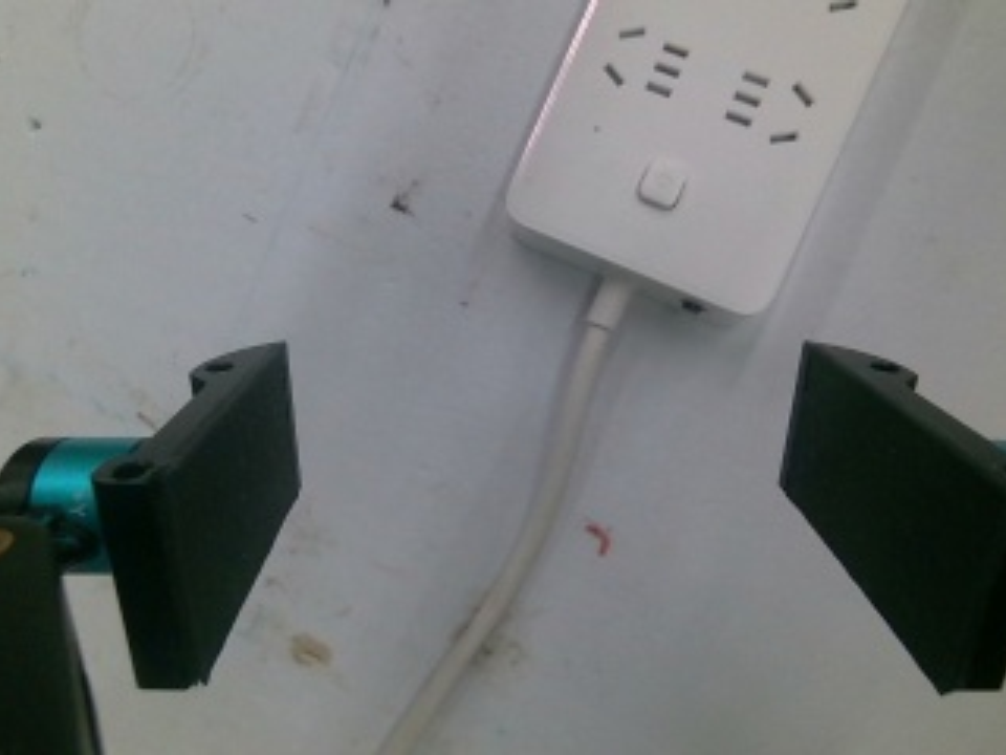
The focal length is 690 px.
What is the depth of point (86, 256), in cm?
26.3
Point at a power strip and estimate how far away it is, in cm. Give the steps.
Pixel: (708, 89)
Endpoints: (566, 55), (827, 172)
Apparent size = sqrt((827 - 566)^2 + (172 - 55)^2) = 286 px
Actual size ≈ 8.6 cm
Distance = focal length * actual size / apparent size = 690 * 8.6 / 286 = 20.7 cm
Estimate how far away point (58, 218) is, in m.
0.265
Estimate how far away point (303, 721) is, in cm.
24.4
